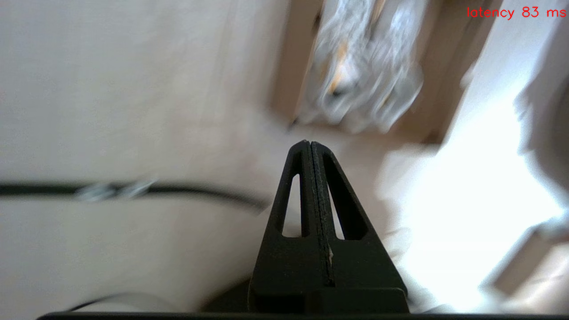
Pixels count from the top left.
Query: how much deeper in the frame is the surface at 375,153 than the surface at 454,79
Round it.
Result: approx. 10 centimetres
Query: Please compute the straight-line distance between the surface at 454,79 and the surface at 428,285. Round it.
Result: approx. 73 centimetres
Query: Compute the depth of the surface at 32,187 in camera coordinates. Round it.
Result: approx. 41 centimetres
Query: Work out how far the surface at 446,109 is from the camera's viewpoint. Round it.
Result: approx. 56 centimetres
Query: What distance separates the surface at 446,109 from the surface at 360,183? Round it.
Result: approx. 23 centimetres
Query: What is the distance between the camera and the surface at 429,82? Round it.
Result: approx. 59 centimetres
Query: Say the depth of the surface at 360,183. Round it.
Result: approx. 67 centimetres
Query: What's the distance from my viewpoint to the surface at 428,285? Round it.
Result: approx. 97 centimetres
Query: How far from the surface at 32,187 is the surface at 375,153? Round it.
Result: approx. 62 centimetres
